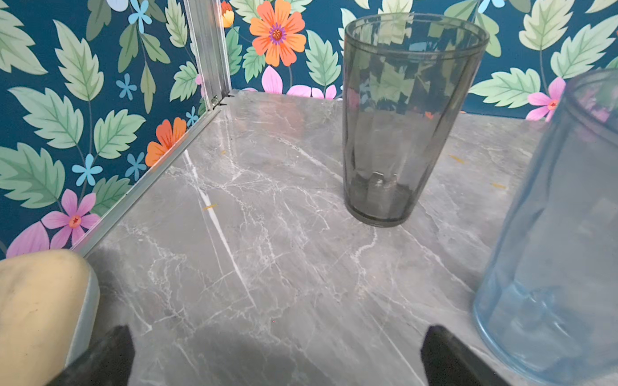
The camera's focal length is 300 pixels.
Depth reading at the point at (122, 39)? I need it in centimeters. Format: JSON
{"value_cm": 31.4}
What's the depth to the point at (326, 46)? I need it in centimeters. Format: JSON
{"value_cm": 43.0}
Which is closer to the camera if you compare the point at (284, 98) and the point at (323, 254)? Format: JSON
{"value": "point at (323, 254)"}
